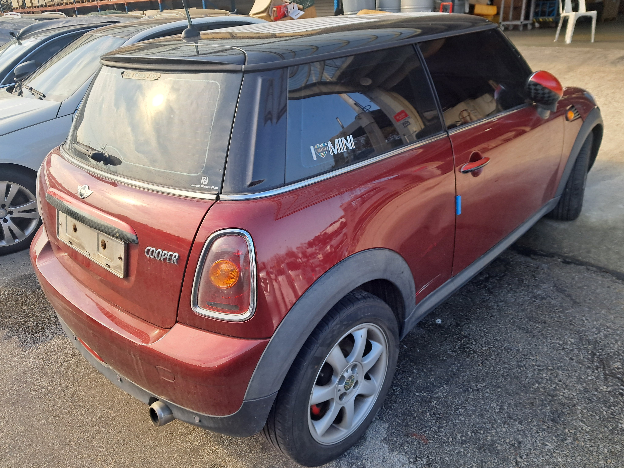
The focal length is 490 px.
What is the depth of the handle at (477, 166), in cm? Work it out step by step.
Endpoints: (460, 170), (489, 160)
Real size: about 12.8 cm
Size in the image = sqrt((489 - 460)^2 + (170 - 160)^2) = 31 px
Distance from the camera = focal length * real size / size in the image = 490 * 12.8 / 31 = 202.3 cm
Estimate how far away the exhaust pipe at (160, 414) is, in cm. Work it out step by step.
Endpoints: (154, 402), (166, 424)
Real size: about 8.4 cm
Size in the image = sqrt((166 - 154)^2 + (424 - 402)^2) = 25 px
Distance from the camera = focal length * real size / size in the image = 490 * 8.4 / 25 = 164.6 cm
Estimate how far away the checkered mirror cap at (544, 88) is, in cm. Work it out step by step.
Endpoints: (527, 79), (561, 98)
Real size: about 18.6 cm
Size in the image = sqrt((561 - 527)^2 + (98 - 79)^2) = 39 px
Distance from the camera = focal length * real size / size in the image = 490 * 18.6 / 39 = 233.7 cm
